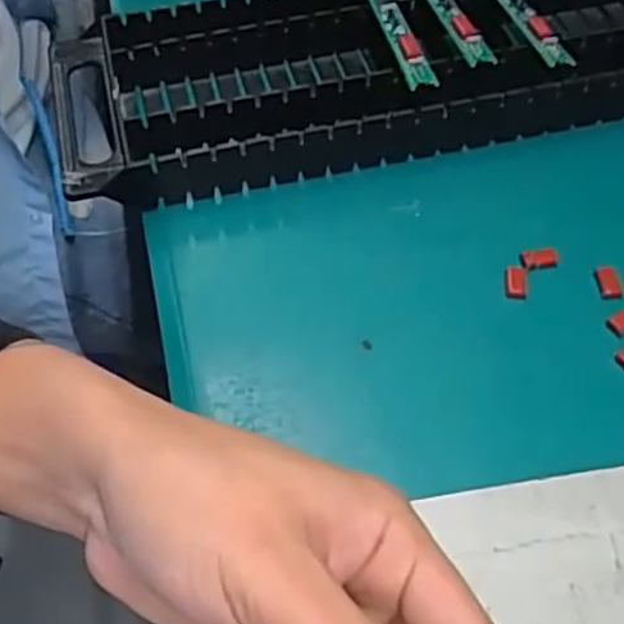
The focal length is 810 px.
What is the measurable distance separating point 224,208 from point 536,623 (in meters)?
0.25

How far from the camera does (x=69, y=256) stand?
70.0 cm

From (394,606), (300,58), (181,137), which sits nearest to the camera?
(394,606)

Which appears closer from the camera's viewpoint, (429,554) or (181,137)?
(429,554)

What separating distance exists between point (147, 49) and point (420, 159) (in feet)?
0.56

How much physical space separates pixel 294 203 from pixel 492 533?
0.20m

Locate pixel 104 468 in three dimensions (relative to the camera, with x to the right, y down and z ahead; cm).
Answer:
(-5.9, 4.4, 22.5)

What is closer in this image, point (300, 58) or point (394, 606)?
point (394, 606)

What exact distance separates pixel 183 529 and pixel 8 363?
10.2cm

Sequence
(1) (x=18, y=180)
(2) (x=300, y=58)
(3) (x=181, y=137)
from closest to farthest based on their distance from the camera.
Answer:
(3) (x=181, y=137) < (2) (x=300, y=58) < (1) (x=18, y=180)

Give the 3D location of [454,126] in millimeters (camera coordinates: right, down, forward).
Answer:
(75, -100, 450)

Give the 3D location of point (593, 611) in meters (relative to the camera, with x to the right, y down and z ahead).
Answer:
(0.103, 0.112, 0.315)

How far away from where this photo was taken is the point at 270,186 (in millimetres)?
445

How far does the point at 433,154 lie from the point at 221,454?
0.938ft

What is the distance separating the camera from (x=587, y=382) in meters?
0.38

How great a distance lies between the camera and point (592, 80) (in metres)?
0.45

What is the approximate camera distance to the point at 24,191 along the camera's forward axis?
0.65 m

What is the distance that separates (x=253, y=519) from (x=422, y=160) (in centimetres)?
29.4

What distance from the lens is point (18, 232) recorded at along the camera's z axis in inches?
26.29

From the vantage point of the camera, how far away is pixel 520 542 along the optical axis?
32.9 centimetres

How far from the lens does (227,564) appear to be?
0.672 ft

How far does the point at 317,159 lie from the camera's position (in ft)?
1.45

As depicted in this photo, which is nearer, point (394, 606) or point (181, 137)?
point (394, 606)
